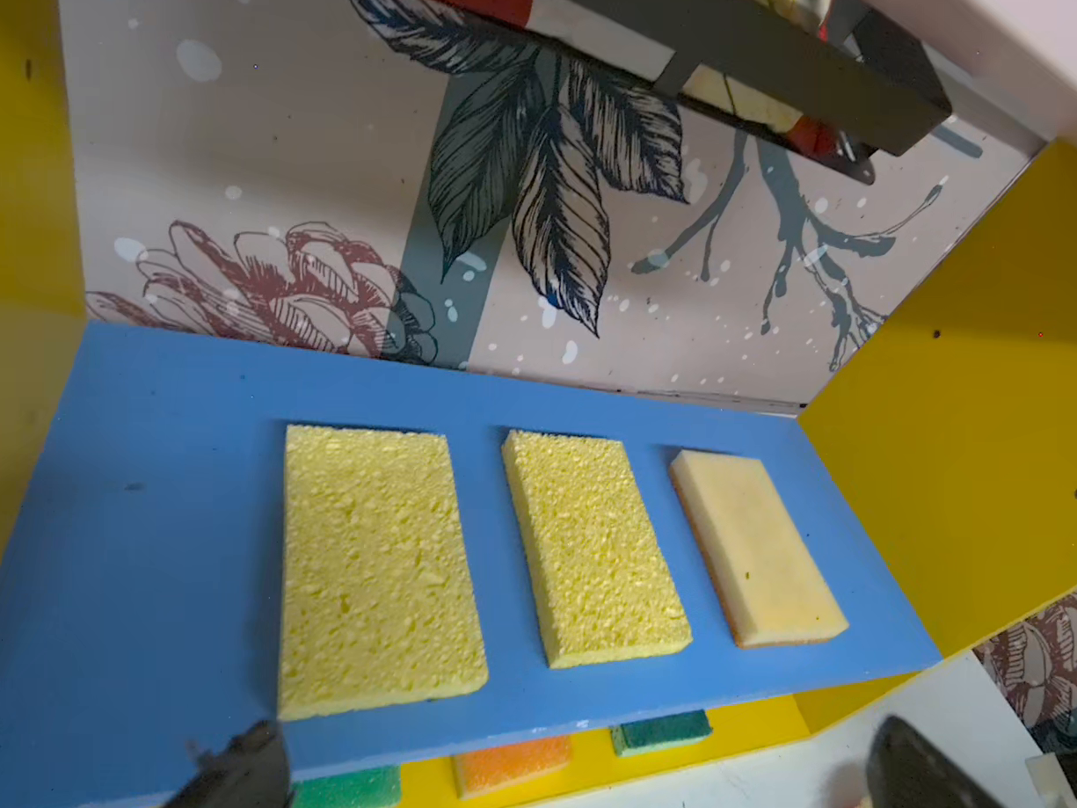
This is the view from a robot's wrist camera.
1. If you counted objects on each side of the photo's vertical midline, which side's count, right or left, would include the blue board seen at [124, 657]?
Left.
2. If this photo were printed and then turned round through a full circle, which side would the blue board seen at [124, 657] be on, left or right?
Left.
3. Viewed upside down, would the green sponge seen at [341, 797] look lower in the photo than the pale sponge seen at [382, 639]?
No.
